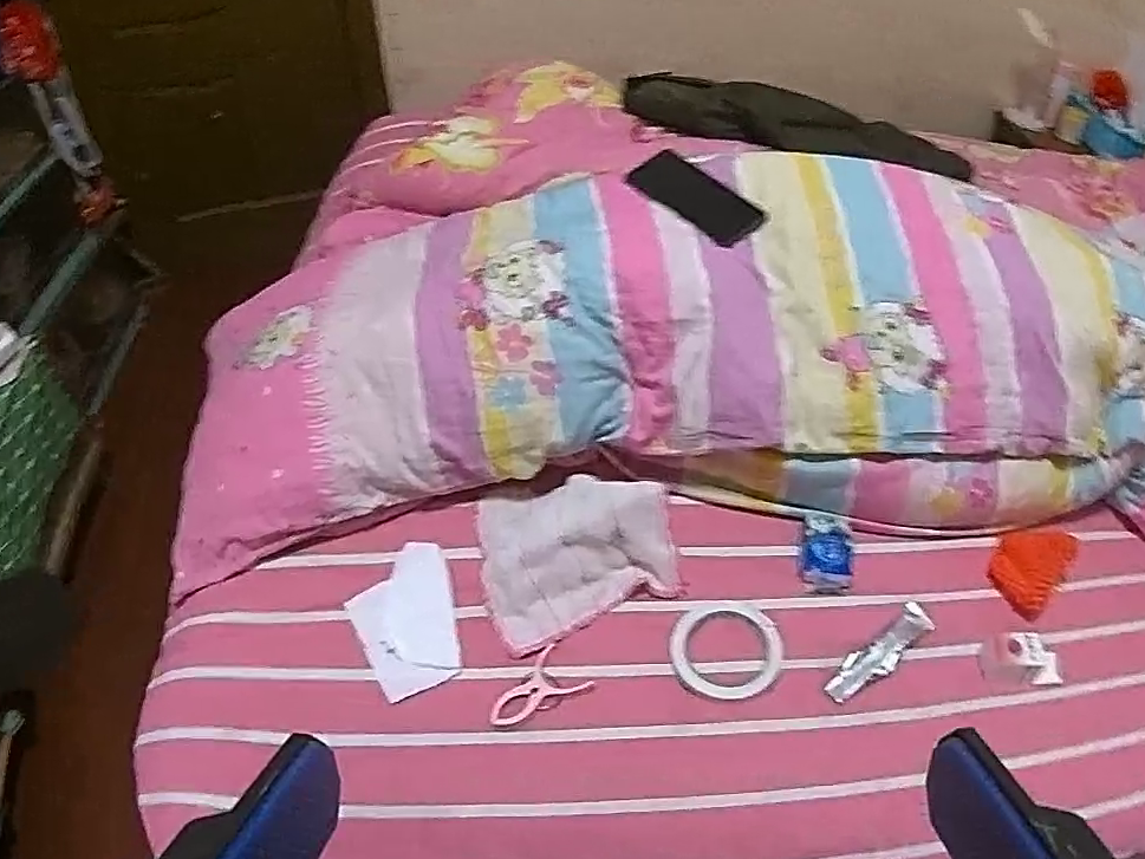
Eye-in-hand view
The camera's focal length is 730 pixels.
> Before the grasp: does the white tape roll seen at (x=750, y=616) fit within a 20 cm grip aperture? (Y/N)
Y
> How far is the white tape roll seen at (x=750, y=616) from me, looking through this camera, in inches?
27.4
